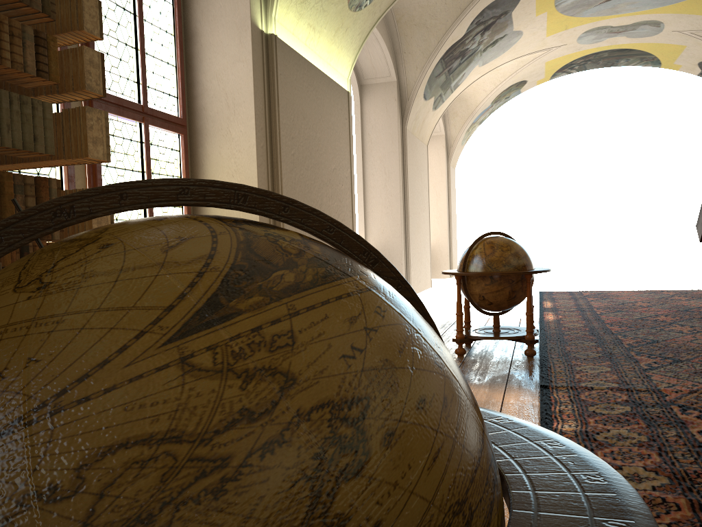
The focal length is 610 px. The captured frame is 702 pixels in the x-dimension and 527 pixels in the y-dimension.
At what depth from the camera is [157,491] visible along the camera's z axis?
52 cm

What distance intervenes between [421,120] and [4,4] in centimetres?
1432

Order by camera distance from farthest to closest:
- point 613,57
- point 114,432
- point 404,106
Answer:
1. point 613,57
2. point 404,106
3. point 114,432

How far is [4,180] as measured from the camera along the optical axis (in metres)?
2.64

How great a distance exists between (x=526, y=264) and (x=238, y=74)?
406 cm

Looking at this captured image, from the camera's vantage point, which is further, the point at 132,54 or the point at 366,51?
the point at 366,51

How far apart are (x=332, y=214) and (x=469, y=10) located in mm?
6872

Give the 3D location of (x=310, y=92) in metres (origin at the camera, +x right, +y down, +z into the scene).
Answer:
(-0.58, -2.61, 8.71)

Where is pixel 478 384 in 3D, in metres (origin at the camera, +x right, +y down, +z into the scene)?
(1.19, 1.01, 5.66)

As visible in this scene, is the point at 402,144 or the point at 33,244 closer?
the point at 33,244

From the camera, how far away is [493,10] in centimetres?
1421

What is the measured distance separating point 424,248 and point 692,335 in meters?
9.85

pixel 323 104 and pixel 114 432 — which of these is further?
pixel 323 104

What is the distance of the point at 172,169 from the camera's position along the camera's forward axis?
7094 millimetres

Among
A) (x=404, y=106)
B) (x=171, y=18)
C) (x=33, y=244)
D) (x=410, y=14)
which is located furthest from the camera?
(x=404, y=106)

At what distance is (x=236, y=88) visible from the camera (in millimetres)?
7241

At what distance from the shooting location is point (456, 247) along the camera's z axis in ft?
78.2

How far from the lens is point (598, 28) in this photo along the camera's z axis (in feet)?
58.9

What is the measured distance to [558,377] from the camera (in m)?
5.71

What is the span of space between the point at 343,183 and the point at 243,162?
306cm

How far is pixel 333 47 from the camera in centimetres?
950

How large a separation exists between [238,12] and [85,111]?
183 inches

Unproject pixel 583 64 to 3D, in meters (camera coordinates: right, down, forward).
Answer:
(8.25, -7.49, 21.61)
